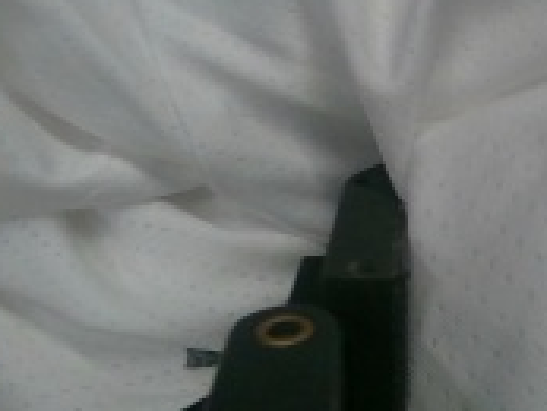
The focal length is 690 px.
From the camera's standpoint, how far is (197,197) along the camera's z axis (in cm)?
10.2

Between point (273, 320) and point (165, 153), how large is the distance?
0.035m

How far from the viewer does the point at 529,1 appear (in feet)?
0.268

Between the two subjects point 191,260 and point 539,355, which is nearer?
point 539,355

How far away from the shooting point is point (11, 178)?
0.101m

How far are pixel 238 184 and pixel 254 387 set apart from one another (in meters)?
0.039

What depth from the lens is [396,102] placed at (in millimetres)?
85

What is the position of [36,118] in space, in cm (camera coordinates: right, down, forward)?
(-3.2, -1.2, 10.3)

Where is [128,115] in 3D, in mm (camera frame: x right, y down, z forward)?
(-19, -12, 98)

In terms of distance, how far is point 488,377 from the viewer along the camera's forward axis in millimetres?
74

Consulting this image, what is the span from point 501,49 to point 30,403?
7.7 centimetres

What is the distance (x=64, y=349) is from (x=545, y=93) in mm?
73

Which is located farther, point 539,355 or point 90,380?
point 90,380

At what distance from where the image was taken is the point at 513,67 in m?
0.084

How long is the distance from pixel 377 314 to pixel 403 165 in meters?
0.023

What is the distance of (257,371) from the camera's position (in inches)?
2.60

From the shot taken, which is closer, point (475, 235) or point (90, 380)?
point (475, 235)

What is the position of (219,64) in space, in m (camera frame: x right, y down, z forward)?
(-0.007, -0.019, 0.095)

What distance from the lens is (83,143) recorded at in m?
0.103

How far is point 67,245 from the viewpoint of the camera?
10.3 cm
